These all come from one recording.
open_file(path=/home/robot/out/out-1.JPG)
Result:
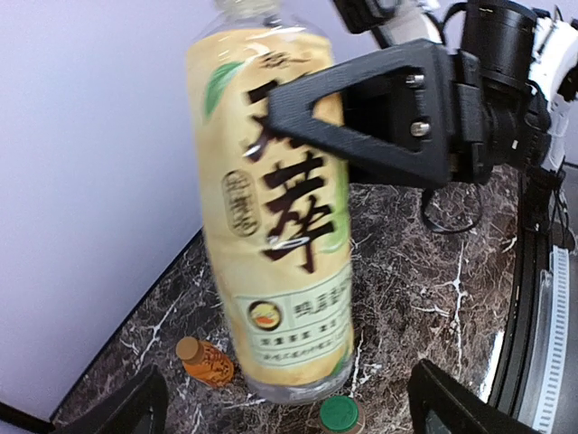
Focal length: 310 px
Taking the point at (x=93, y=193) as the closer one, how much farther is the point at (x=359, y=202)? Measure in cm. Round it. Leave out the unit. 17
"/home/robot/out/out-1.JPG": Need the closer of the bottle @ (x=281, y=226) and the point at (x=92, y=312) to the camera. bottle @ (x=281, y=226)
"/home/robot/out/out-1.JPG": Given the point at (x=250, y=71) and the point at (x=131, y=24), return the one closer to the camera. point at (x=250, y=71)
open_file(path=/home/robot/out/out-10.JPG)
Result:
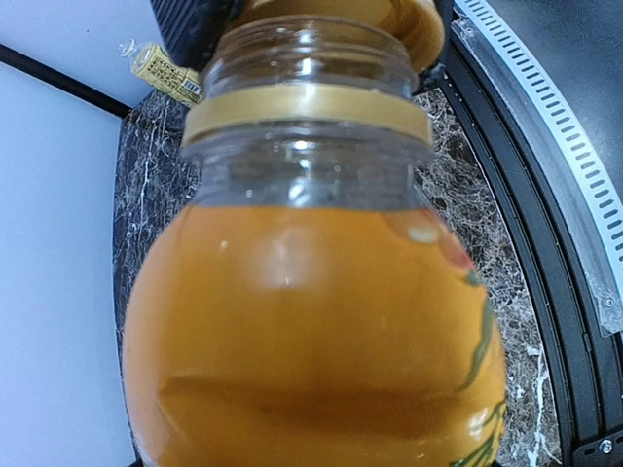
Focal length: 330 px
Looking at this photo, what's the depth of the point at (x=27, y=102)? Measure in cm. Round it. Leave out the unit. 58
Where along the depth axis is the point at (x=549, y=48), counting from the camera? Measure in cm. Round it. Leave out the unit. 28
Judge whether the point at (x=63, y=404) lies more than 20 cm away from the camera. yes
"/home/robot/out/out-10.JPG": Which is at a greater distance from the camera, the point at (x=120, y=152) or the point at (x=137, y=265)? point at (x=120, y=152)
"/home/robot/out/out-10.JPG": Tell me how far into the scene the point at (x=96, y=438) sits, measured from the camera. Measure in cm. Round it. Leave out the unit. 48
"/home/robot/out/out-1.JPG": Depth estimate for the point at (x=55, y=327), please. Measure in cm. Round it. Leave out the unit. 50
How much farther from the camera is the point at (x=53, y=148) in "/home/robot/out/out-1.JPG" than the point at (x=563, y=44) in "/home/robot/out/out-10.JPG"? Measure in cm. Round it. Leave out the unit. 18
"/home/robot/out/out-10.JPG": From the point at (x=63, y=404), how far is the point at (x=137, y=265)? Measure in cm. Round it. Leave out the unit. 32
